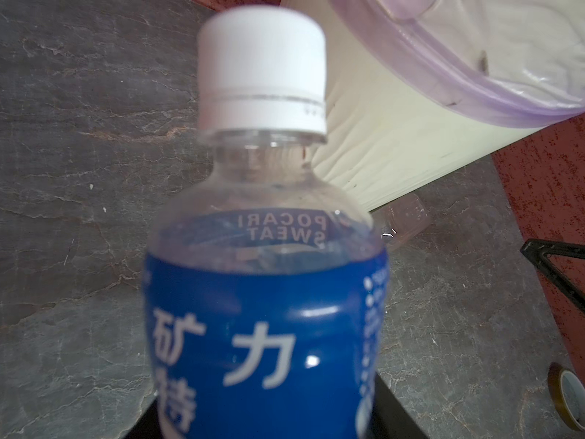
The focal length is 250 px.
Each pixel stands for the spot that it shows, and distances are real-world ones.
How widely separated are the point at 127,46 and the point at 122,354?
375 millimetres

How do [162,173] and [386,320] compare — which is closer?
[162,173]

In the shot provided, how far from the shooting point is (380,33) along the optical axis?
0.146m

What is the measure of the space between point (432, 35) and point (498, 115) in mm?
65

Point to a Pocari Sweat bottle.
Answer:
(263, 322)

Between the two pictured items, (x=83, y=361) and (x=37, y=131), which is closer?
(x=83, y=361)

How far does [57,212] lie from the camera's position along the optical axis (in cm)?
23.2

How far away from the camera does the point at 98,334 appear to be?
0.216m

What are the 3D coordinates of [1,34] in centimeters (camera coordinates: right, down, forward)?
(-34.4, -20.4, 26.2)

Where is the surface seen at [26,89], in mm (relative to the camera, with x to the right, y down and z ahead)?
(-303, -138, 255)

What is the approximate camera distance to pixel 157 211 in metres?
0.276

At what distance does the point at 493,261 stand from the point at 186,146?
2.071 ft

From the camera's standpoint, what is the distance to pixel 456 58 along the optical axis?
0.138 metres

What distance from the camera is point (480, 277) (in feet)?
1.676

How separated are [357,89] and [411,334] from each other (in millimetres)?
349

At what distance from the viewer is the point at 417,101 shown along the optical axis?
0.162m

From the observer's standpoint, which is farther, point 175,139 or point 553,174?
point 553,174

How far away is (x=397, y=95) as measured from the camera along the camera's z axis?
16.4 centimetres
